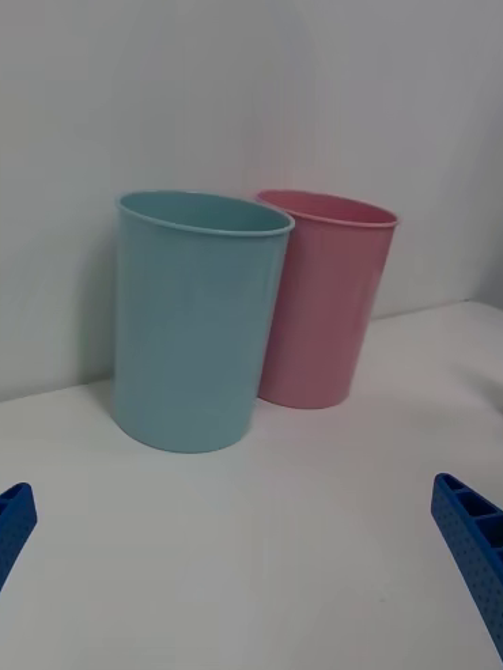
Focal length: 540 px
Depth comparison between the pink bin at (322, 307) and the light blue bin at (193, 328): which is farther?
The pink bin
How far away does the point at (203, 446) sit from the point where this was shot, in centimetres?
Approx. 49.8 centimetres
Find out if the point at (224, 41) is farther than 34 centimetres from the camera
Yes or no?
Yes
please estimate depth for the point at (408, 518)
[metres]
Approx. 0.457 metres
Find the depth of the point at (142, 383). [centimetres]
Approx. 48.1 centimetres
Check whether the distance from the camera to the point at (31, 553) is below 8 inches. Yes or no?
No
